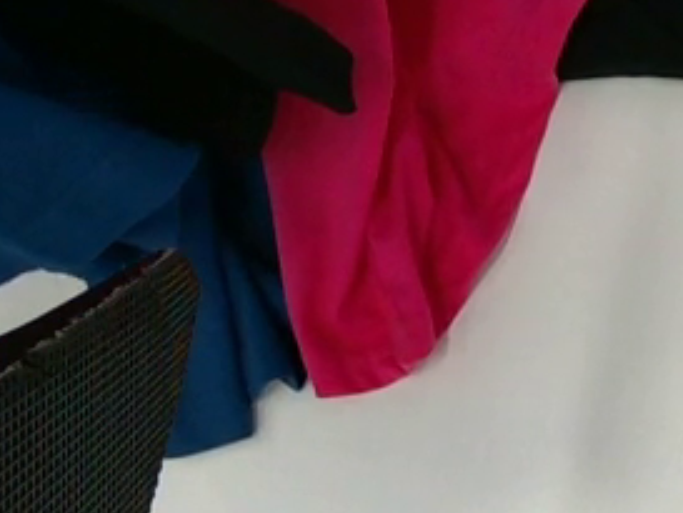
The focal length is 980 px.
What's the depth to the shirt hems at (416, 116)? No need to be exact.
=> From the viewpoint of this photo, the shirt hems at (416, 116) is 424mm away.
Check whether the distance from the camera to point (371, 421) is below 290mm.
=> No.
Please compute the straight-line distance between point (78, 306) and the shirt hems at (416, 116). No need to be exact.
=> distance from point (78, 306) to the shirt hems at (416, 116) is roughly 313mm
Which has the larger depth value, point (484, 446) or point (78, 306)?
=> Of the pair point (484, 446) and point (78, 306), the one farther out is point (484, 446).
